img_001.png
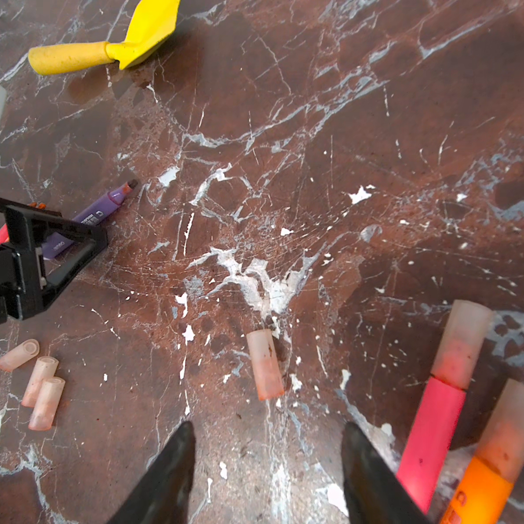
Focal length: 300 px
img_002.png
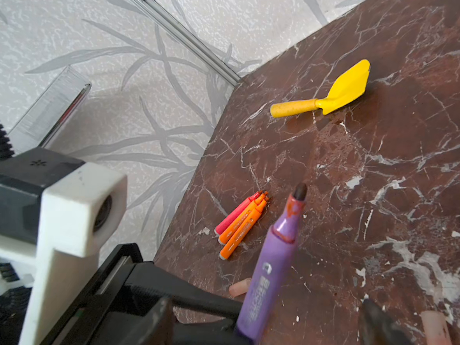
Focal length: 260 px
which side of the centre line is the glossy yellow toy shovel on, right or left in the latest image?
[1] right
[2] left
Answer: 1
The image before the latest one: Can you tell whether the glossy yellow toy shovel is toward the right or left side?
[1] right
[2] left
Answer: 2
